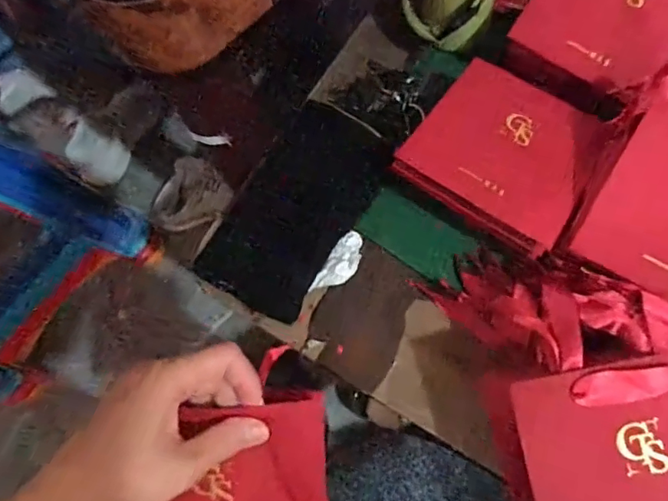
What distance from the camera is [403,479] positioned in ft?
1.40

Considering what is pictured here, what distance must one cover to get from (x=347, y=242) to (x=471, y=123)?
0.15m

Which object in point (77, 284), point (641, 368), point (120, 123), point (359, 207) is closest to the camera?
point (641, 368)

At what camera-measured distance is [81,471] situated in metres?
0.31

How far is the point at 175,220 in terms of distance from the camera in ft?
3.15

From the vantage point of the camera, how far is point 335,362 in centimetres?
44.6

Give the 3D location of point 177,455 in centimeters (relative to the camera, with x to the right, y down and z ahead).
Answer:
(-8.7, 11.5, 31.6)

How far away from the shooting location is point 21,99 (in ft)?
3.58

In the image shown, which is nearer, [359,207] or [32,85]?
[359,207]

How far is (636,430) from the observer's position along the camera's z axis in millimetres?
312

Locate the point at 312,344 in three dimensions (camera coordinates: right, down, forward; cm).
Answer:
(-1.6, 7.8, 45.0)

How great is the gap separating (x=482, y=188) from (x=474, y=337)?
0.12m

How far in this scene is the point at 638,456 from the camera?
1.019 ft

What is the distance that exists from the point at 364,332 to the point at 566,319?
172 mm

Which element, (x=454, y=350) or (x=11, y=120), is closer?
(x=454, y=350)

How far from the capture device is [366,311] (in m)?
0.45

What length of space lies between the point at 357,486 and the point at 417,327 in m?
0.13

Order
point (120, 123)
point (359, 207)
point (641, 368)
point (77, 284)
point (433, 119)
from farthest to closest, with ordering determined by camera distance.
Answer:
point (120, 123) > point (77, 284) > point (359, 207) > point (433, 119) > point (641, 368)

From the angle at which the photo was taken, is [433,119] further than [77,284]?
No

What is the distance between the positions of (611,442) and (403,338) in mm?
175

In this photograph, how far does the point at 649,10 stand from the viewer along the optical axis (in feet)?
1.28

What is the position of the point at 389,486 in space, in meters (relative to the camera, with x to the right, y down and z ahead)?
(0.047, 0.185, 0.426)

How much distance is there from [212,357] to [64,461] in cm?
9.0
